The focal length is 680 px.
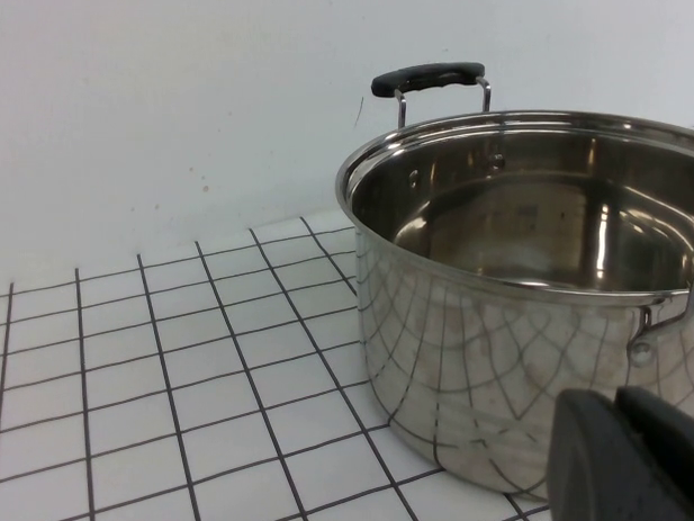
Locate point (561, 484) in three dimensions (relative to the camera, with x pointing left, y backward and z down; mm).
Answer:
(-33, -106, 35)

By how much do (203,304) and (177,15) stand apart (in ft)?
0.69

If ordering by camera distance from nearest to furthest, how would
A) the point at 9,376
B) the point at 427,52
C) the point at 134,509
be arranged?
the point at 134,509 < the point at 9,376 < the point at 427,52

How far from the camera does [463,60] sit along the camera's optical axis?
615mm

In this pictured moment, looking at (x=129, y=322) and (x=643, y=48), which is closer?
(x=129, y=322)

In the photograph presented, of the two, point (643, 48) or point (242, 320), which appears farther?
point (643, 48)

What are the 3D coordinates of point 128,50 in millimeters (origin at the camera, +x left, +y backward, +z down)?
(157, -492, -151)

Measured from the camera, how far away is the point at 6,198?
0.50m

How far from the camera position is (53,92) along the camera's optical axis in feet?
1.59

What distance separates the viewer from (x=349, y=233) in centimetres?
59.2

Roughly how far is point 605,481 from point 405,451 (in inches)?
11.65

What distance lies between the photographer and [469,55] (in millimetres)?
615

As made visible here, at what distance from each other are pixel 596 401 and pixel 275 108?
1.607 ft

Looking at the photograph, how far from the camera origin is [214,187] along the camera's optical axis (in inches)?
22.50

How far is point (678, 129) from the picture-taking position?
396 mm

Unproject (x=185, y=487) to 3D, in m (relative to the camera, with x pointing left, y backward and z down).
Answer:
(0.083, -0.348, 0.117)

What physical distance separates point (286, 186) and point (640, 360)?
1.268 ft

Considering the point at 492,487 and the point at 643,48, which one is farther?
the point at 643,48

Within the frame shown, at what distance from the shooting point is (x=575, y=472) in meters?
0.10

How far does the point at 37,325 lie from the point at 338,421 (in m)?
0.23

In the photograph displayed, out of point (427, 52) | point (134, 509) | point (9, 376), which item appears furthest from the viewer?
point (427, 52)

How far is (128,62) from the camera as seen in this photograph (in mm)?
495

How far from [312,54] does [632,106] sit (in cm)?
38.0
